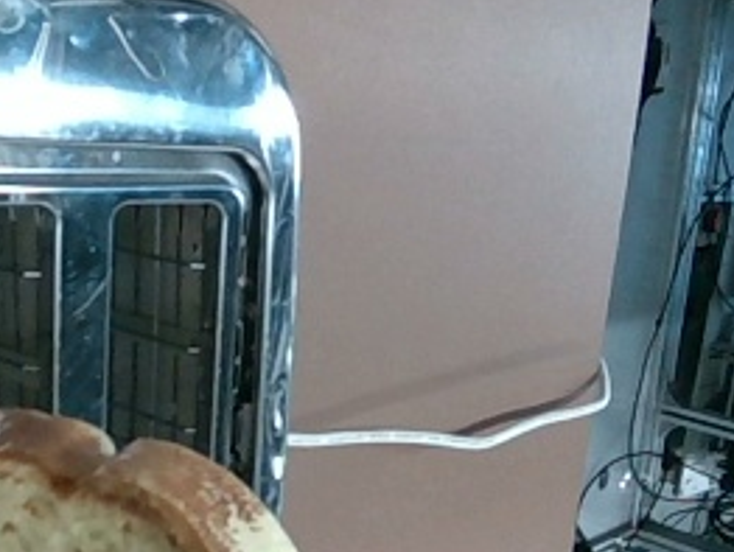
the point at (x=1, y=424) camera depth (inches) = 7
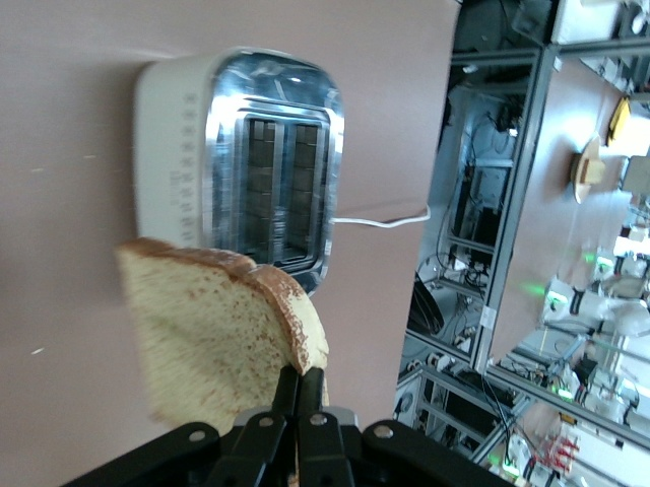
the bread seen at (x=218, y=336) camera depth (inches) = 7
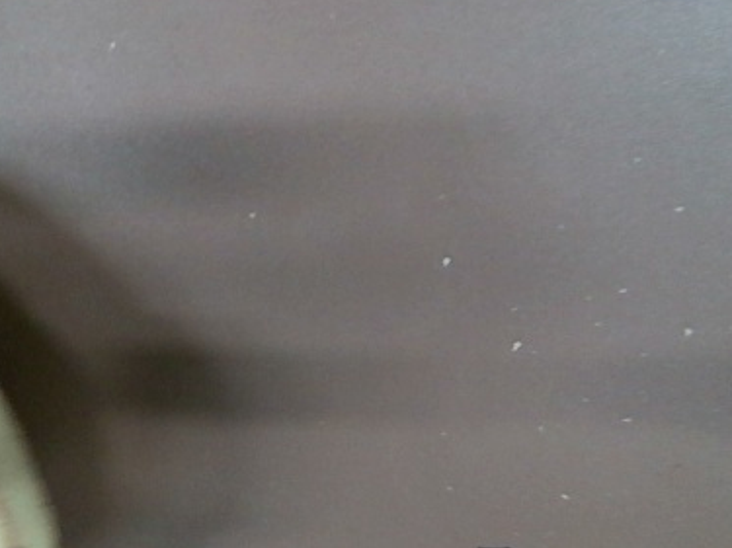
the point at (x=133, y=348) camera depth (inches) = 12
